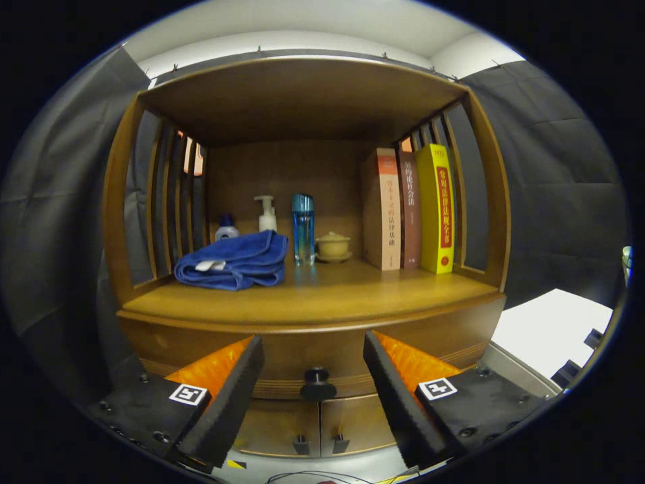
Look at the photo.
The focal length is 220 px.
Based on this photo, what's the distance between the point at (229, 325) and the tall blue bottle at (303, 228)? distance from the point at (229, 325) to the tall blue bottle at (303, 228) is roughly 343 mm
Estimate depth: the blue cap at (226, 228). From the viewpoint of this photo, the blue cap at (226, 228) is 504 mm away.
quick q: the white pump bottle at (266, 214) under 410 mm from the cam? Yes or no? No.
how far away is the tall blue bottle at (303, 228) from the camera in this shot The z-distance from the camera to the tall blue bottle at (303, 228) is 514 mm.
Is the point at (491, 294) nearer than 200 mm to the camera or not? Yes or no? No.
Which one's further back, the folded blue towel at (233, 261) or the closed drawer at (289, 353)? Of the two, the folded blue towel at (233, 261) and the closed drawer at (289, 353), the farther is the folded blue towel.
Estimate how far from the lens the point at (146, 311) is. The point at (146, 311) has a depth from the camera of 203 mm.
